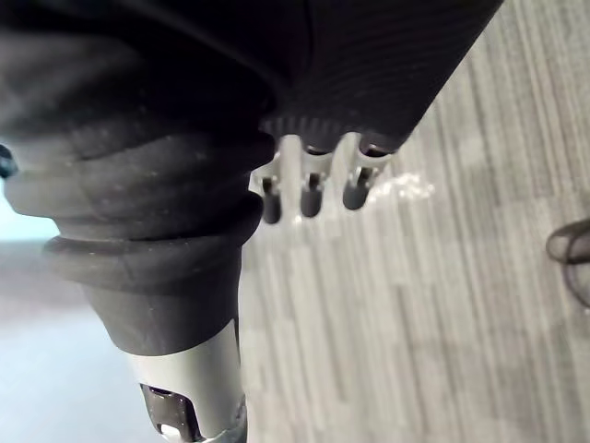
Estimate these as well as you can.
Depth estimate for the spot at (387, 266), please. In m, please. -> 0.630 meters
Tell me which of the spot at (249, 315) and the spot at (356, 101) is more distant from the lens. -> the spot at (249, 315)
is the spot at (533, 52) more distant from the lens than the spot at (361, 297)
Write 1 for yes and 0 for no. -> 0
